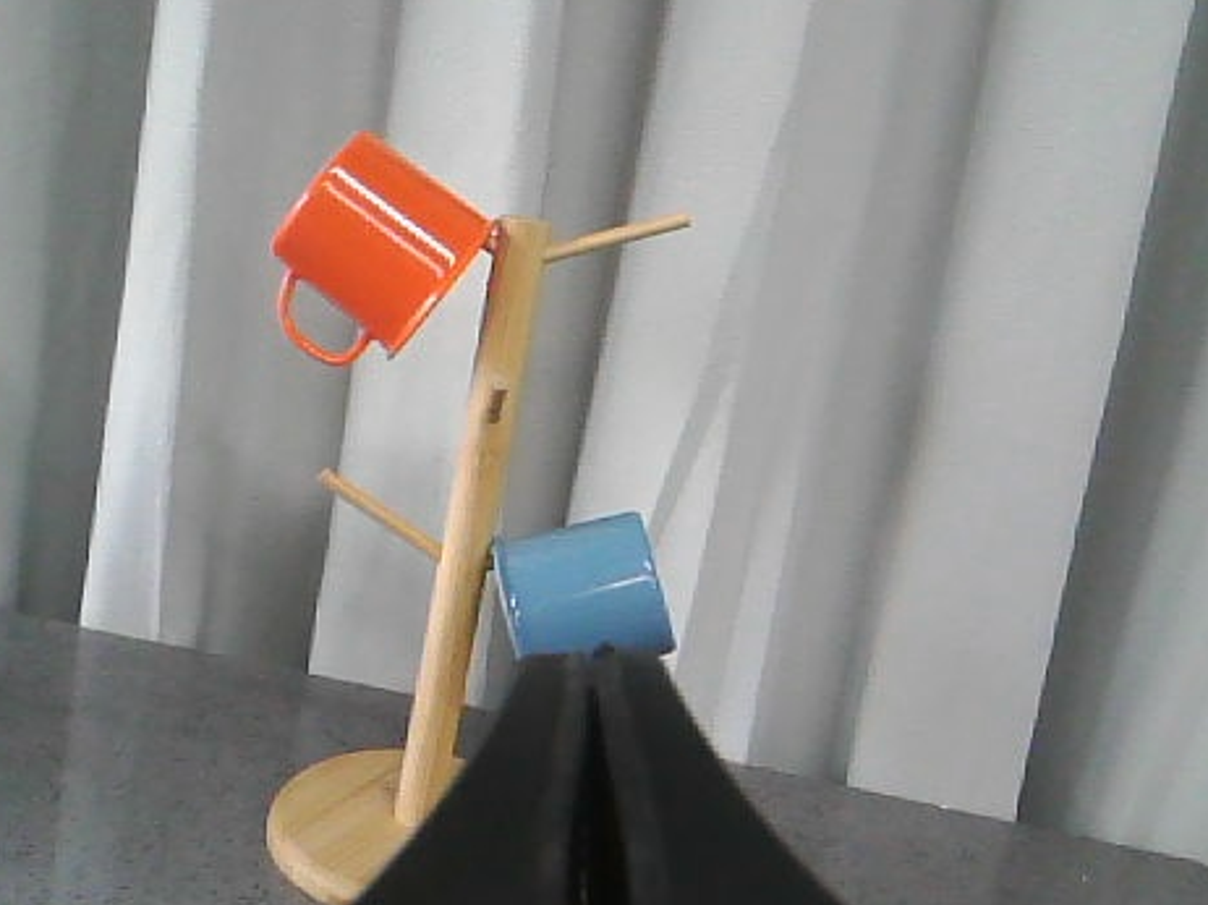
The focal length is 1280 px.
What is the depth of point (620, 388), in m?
0.699
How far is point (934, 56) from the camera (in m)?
0.662
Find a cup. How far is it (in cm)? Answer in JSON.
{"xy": [375, 236], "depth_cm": 51.8}
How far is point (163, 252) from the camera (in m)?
0.683
